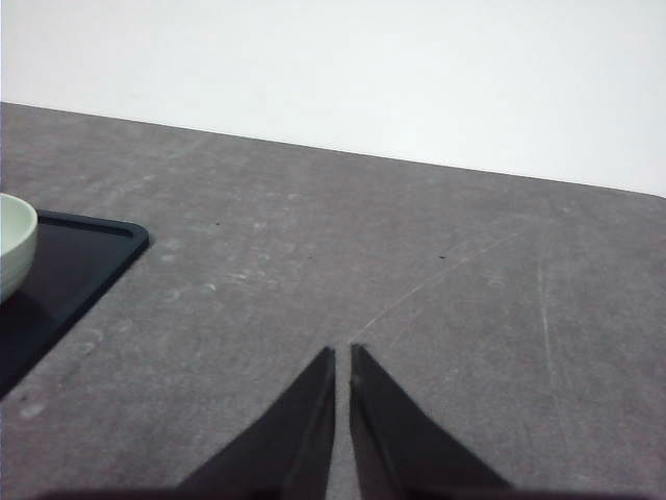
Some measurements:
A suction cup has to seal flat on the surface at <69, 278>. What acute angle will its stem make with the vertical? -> 0°
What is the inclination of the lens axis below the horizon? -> 29°
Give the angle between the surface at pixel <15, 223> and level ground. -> 65°
